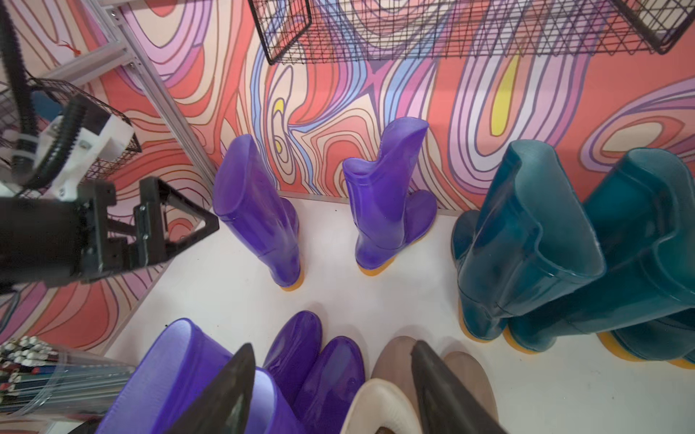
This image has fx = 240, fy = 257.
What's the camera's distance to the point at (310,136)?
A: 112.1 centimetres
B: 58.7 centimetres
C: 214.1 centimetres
B: 58.7 centimetres

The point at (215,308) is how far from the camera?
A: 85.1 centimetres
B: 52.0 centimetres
B: 52.0 centimetres

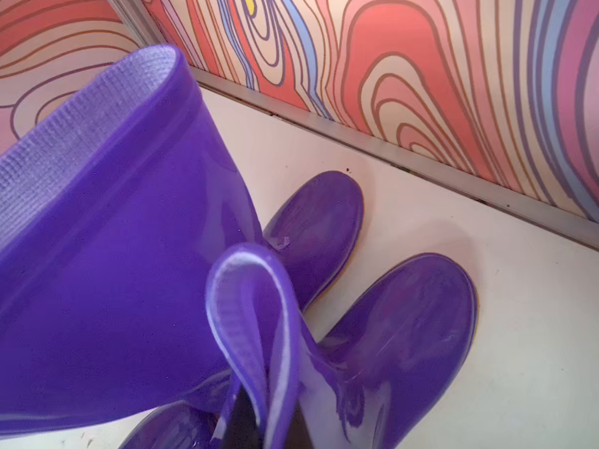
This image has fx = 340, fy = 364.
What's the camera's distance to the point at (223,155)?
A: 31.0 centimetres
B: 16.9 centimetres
B: 16.9 centimetres

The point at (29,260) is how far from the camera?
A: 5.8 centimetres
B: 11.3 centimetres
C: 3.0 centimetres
B: 11.3 centimetres

